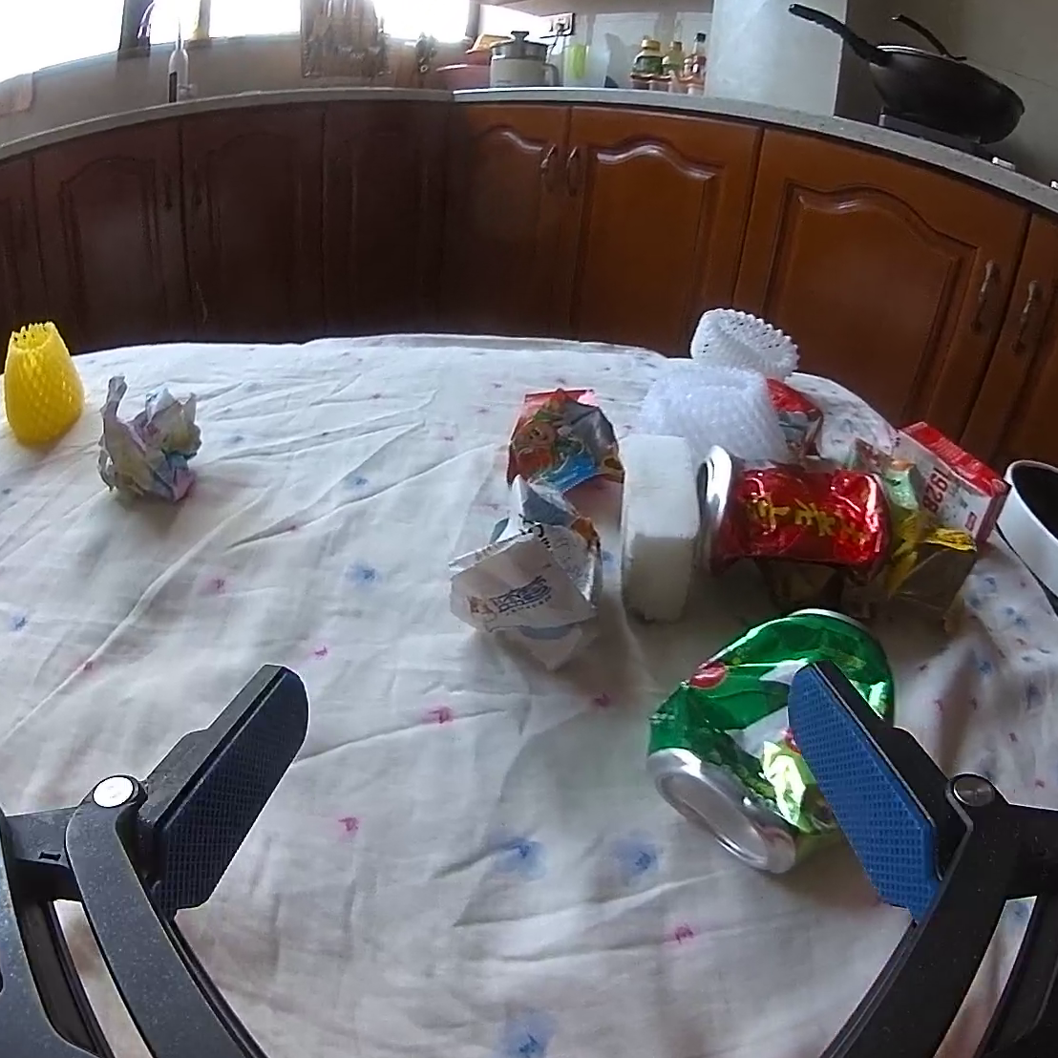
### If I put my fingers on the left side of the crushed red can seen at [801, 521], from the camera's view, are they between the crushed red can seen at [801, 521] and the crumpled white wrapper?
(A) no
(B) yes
(B) yes

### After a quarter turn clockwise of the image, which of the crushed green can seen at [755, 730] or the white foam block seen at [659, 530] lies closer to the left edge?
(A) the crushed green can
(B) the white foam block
(A) the crushed green can

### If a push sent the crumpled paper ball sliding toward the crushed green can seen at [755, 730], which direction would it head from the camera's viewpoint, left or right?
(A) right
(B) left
(A) right

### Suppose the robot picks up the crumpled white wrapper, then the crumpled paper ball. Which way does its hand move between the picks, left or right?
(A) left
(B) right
(A) left

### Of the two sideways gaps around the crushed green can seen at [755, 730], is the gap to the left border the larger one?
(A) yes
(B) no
(A) yes

